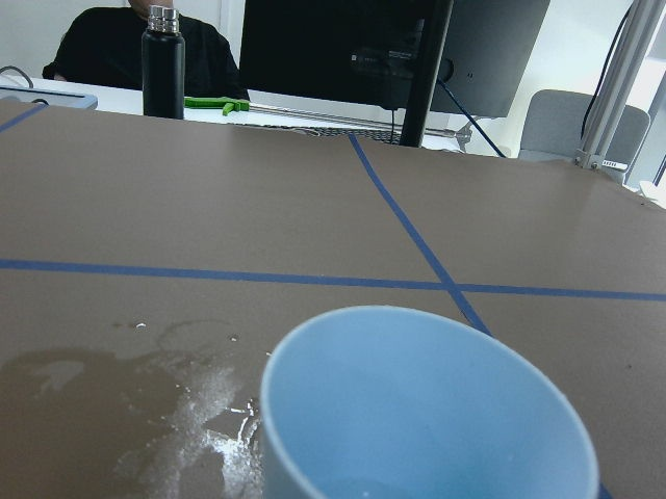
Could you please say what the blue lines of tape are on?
The blue lines of tape are on the brown tabletop.
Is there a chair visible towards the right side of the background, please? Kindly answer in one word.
Yes
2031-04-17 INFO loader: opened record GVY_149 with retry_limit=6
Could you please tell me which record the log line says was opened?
GVY_149
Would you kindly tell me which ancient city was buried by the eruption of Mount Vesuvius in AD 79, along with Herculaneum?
Pompeii
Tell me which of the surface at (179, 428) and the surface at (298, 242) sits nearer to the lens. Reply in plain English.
Pretty sure it's the surface at (179, 428).
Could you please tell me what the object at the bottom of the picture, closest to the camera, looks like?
It is a light blue, round, open container that looks like a cup.
